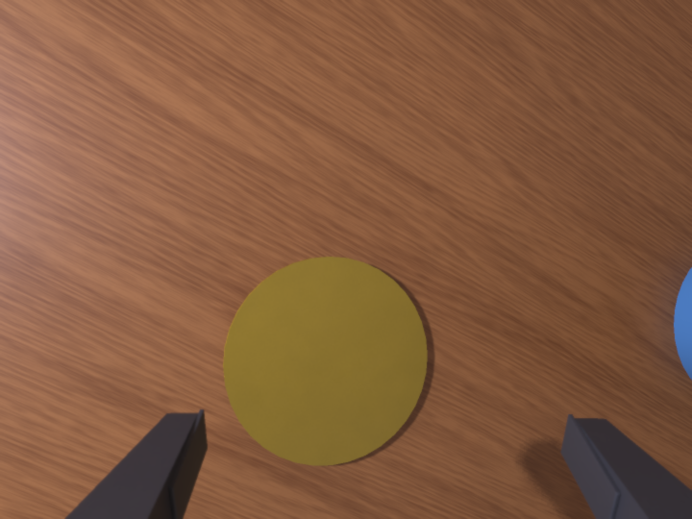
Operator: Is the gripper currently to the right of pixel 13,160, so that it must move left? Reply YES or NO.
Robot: YES.
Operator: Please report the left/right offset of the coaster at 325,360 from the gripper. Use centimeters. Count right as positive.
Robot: -1.8
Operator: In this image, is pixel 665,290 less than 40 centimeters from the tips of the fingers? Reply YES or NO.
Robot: YES.
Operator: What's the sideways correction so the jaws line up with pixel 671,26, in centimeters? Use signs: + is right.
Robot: 16.3
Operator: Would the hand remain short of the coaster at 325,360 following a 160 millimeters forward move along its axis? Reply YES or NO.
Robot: NO.
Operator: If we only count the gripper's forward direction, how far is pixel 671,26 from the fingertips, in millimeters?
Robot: 212
